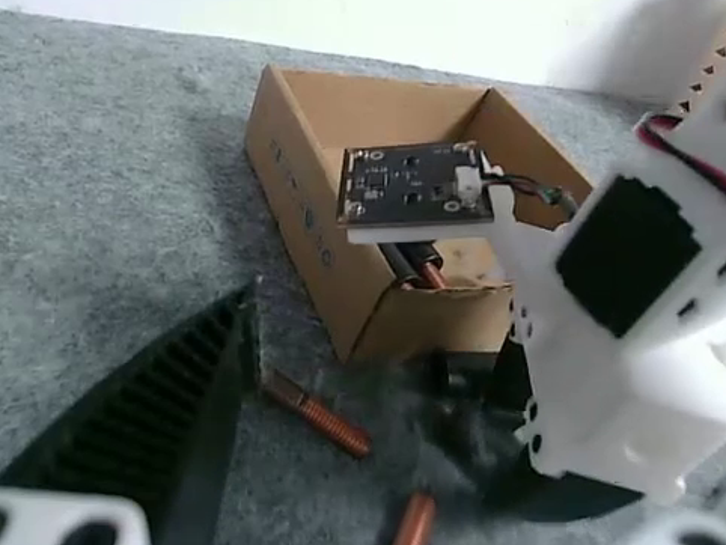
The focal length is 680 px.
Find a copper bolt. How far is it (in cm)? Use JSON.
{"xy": [279, 386], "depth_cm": 24.3}
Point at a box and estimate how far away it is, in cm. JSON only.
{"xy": [329, 107], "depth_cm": 37.6}
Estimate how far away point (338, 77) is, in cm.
36.5
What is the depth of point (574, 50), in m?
0.576
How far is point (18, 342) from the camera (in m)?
0.238
